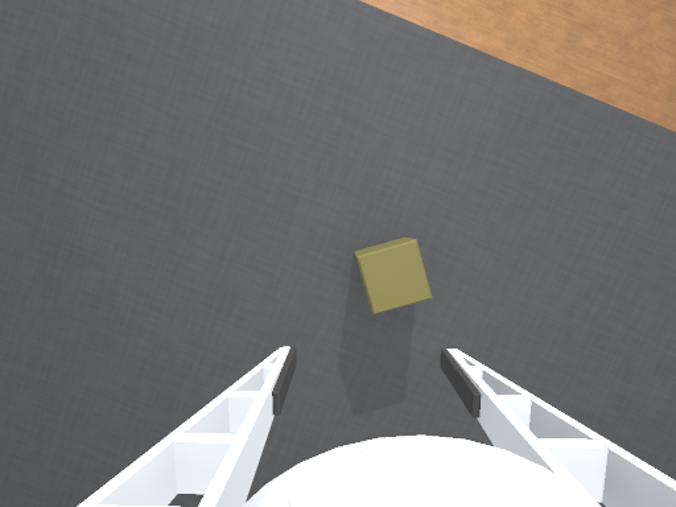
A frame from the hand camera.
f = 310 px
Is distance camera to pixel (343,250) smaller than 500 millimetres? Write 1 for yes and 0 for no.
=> 1
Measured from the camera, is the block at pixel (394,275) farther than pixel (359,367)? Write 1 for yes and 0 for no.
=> 0
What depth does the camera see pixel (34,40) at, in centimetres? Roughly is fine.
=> 22
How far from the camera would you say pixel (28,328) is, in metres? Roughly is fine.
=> 0.24
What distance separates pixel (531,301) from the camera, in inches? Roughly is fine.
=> 9
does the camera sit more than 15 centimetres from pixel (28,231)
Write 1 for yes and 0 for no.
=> 1
